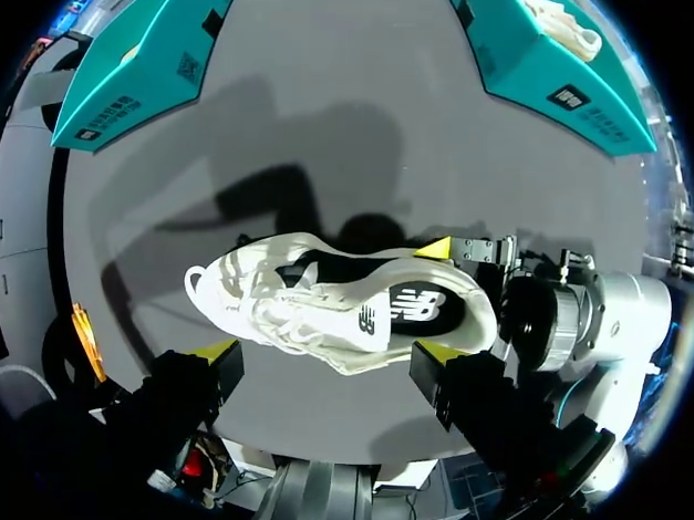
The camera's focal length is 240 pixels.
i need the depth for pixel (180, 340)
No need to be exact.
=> Approximately 288 millimetres
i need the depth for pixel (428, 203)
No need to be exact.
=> Approximately 239 millimetres
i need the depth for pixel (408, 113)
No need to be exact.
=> Approximately 222 millimetres
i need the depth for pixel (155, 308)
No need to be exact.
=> Approximately 283 millimetres
